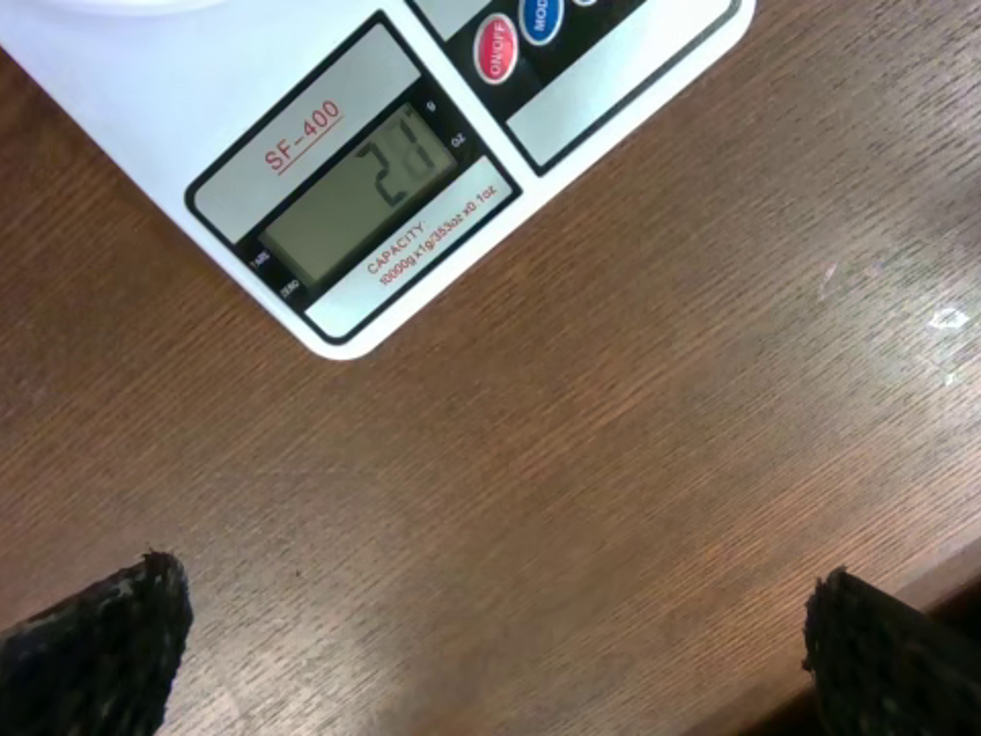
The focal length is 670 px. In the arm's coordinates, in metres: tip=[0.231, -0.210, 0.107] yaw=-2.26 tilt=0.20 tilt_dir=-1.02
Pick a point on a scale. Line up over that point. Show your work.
Scale: pixel (164, 144)
Spot straight below the gripper: (483, 376)
Error right in the picture ≈ -0.079 m
Error up in the picture ≈ 0.067 m
Picture right, in the arm's axes = (cos(yaw), sin(yaw)) = (cos(-2.26), sin(-2.26)) = (-0.636, -0.772)
Picture up, in the arm's axes = (-sin(yaw), cos(yaw)) = (0.772, -0.636)
Move = error right × picture right + error up × picture up = -0.079 × (-0.636, -0.772) + 0.067 × (0.772, -0.636) = (0.102, 0.018) m
Goal = tip + move = (0.231, -0.210) + (0.102, 0.018) = (0.333, -0.192) m
Length of the move = √(0.102² + 0.018²) = 0.104 m
Lined up before moving (within 0.02 m)? 0.104 ≥ 0.02, so no
